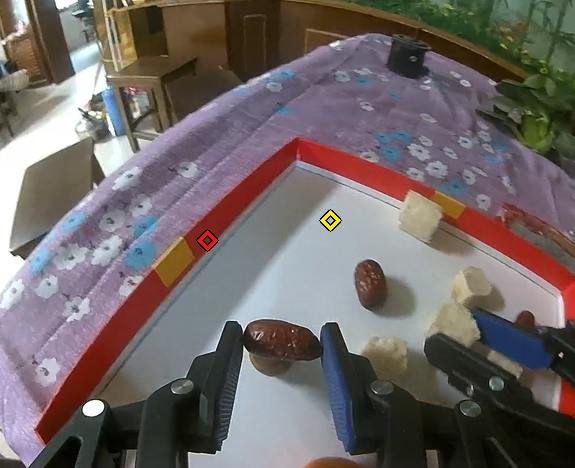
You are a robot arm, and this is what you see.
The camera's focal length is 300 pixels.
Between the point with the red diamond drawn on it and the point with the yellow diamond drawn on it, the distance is 83 millimeters.
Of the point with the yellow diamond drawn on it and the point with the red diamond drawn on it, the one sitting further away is the point with the yellow diamond drawn on it.
